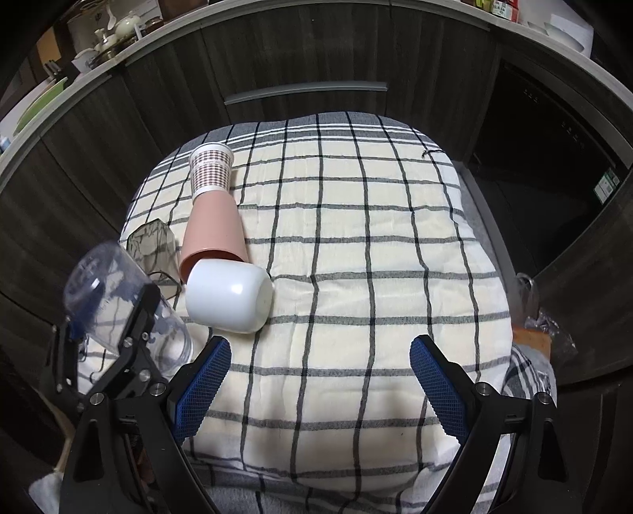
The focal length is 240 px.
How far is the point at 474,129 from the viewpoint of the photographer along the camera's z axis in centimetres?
72.7

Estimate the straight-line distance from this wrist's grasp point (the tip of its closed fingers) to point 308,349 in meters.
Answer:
0.104

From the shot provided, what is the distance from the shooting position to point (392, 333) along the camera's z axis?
0.741 ft

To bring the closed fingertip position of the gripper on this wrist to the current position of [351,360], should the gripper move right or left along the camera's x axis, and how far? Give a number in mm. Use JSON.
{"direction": "right", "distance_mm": 28}

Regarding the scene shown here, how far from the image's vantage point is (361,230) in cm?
28.6

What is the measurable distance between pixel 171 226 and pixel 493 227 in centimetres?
100.3

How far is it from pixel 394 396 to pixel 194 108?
105.5 centimetres

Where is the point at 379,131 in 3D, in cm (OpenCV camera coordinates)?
(10.9, -26.1, 38.8)

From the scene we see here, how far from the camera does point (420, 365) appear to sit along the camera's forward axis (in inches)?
3.90

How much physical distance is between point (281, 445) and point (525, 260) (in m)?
0.820

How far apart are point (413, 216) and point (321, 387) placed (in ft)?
0.752

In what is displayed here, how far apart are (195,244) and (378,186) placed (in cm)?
24.6

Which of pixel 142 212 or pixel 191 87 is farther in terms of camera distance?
pixel 191 87

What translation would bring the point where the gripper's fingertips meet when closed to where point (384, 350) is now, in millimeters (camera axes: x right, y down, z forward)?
(60, 39, 90)

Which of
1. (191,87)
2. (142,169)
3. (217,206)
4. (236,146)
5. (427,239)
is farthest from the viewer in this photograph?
(142,169)

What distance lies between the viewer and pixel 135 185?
72.2cm

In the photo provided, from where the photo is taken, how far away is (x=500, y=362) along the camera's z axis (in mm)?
196

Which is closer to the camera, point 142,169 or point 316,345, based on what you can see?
point 316,345

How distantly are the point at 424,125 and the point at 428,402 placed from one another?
0.964m

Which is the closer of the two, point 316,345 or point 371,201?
point 316,345

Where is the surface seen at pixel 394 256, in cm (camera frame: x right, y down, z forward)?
(8.3, -1.7, 26.5)

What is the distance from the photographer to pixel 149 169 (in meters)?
0.794

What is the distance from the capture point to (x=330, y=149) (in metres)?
0.367

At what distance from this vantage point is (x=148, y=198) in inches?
14.29

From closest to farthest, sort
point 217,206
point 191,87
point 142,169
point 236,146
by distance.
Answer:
1. point 217,206
2. point 236,146
3. point 191,87
4. point 142,169

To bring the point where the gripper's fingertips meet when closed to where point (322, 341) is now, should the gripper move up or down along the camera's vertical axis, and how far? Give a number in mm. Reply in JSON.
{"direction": "down", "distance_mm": 31}

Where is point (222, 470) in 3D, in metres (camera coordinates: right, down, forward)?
(-0.102, 0.207, 0.175)
